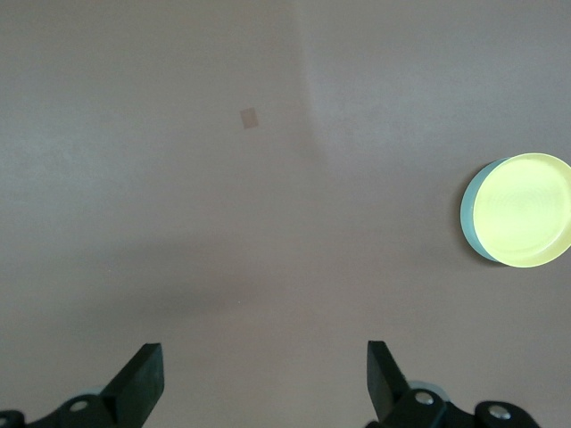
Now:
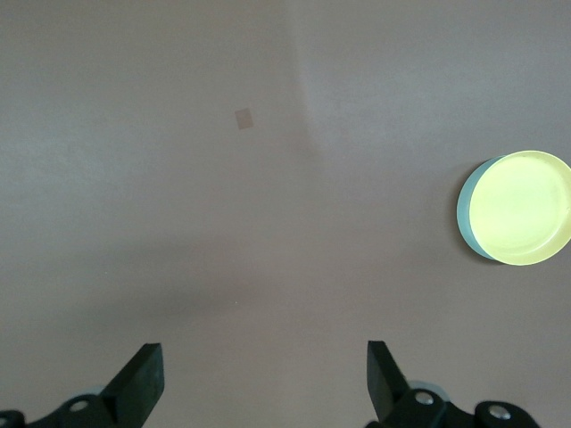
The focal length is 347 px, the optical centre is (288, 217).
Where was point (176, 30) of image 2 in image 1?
[182, 29]
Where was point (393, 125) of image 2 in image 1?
[397, 126]
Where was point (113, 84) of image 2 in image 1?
[119, 82]
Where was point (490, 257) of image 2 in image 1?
[493, 259]
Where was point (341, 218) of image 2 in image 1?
[344, 218]
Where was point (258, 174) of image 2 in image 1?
[262, 173]
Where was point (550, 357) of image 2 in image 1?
[552, 359]
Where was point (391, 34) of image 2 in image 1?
[397, 35]
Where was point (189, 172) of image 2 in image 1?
[194, 171]
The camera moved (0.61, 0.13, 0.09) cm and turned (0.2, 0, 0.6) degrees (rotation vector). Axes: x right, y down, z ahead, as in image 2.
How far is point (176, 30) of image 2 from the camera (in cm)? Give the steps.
Same point in image 1: (182, 29)
Lens distortion: small
With the camera's turn undone = (182, 29) rotated by (-0.2, 0, -0.6) degrees = (180, 32)
Disparity in x = 180 - 176 = 4 px, too small to triangulate
Depth ~ 52.9 cm
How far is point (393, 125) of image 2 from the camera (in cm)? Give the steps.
Same point in image 1: (397, 126)
Lens distortion: small
With the camera's turn undone = (397, 126) rotated by (-0.2, 0, -0.6) degrees = (396, 126)
Disparity in x = 396 - 393 = 3 px, too small to triangulate
Depth ~ 55.9 cm
